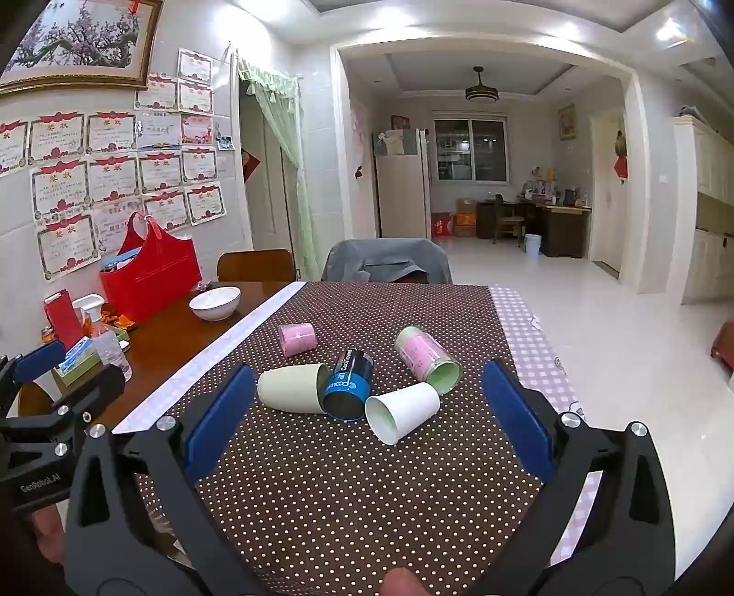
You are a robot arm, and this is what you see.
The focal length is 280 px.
Is there a blue can in this image? -> yes
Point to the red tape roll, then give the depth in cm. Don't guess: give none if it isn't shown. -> none
How far does the camera sit from the surface at (555, 261), in cm? No need to be exact. Just the number. -> 324
